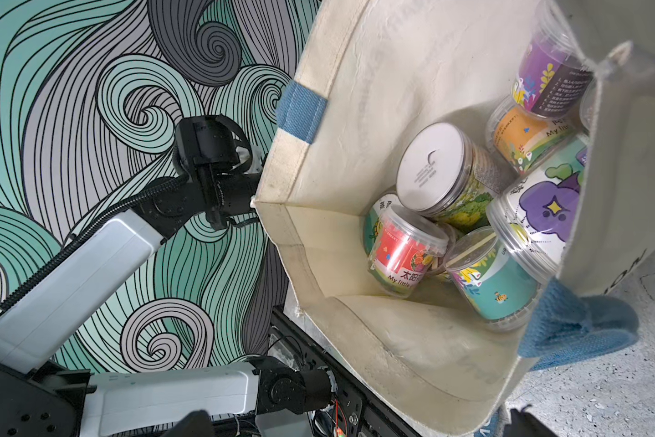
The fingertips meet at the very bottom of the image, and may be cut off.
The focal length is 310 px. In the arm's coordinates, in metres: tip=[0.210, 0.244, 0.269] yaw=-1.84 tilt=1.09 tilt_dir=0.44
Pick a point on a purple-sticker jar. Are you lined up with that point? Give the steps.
Purple-sticker jar: at (539, 208)
Spot straight below the gripper: (605, 381)
Gap right in the image ≈ 0.002 m
Gap up in the image ≈ 0.119 m
Image right, in the arm's axes = (cos(yaw), sin(yaw)) = (cos(-1.84), sin(-1.84)) = (-0.266, -0.964)
Image up, in the arm's axes = (-sin(yaw), cos(yaw)) = (0.964, -0.266)
Move = gap right × image right + gap up × image up = 0.002 × (-0.266, -0.964) + 0.119 × (0.964, -0.266) = (0.114, -0.034) m
Target = tip + move = (0.210, 0.244) + (0.114, -0.034) = (0.324, 0.210) m
Length of the move = √(0.114² + (-0.034)²) = 0.119 m
Lined up (within 0.02 m)? 0.119 ≥ 0.02, so no
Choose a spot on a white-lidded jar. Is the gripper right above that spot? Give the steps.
White-lidded jar: at (430, 163)
Spot straight below the gripper: (605, 381)
Gap right in the image ≈ -0.083 m
Gap up in the image ≈ 0.191 m
Image right, in the arm's axes = (cos(yaw), sin(yaw)) = (cos(-1.84), sin(-1.84)) = (-0.266, -0.964)
Image up, in the arm's axes = (-sin(yaw), cos(yaw)) = (0.964, -0.266)
Move = gap right × image right + gap up × image up = -0.083 × (-0.266, -0.964) + 0.191 × (0.964, -0.266) = (0.206, 0.029) m
Target = tip + move = (0.210, 0.244) + (0.206, 0.029) = (0.416, 0.273) m
Length of the move = √(0.206² + 0.029²) = 0.208 m
Lined up (within 0.02 m)? 0.208 ≥ 0.02, so no
